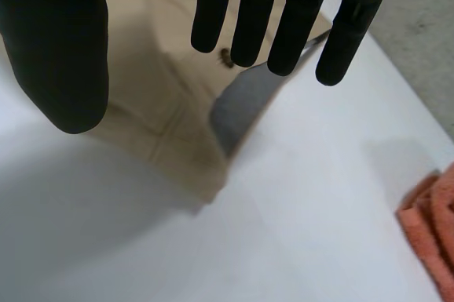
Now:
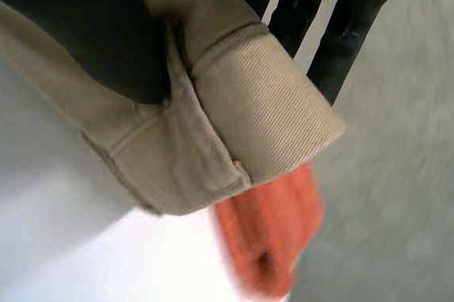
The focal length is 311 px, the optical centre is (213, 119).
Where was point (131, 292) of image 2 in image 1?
out of view
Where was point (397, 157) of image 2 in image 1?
out of view
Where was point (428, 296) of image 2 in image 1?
out of view
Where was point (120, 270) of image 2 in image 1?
out of view
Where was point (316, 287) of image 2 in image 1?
out of view
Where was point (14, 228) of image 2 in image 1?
out of view
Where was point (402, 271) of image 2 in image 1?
out of view
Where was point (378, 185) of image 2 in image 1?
out of view
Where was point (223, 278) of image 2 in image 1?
out of view
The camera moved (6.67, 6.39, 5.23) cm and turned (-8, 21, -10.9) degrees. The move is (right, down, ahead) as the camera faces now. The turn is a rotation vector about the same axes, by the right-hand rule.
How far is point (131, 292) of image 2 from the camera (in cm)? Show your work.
Same point in image 1: out of view, so can't triangulate
Depth ≈ 20.6 cm
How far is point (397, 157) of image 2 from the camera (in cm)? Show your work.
Same point in image 1: out of view, so can't triangulate
Depth ≈ 59.3 cm
